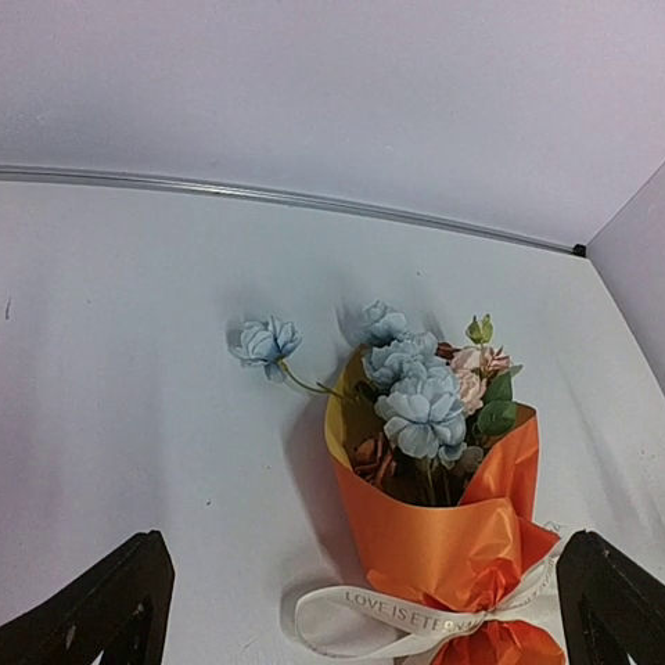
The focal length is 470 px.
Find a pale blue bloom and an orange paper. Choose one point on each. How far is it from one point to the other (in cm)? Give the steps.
Pale blue bloom: at (266, 342), depth: about 42.0 cm
Orange paper: at (457, 560), depth: about 30.4 cm
Offset in the image plane: about 21.7 cm
Depth offset = 42.0 - 30.4 = 11.6 cm
Straight-line distance = sqrt(offset in the image plane^2 + depth offset^2) = sqrt(21.7^2 + 11.6^2) = 24.6 cm
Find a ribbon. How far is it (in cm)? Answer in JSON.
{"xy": [424, 626], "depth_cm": 29.7}
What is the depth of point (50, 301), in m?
0.38
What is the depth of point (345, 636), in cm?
32.2
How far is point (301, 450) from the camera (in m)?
0.41
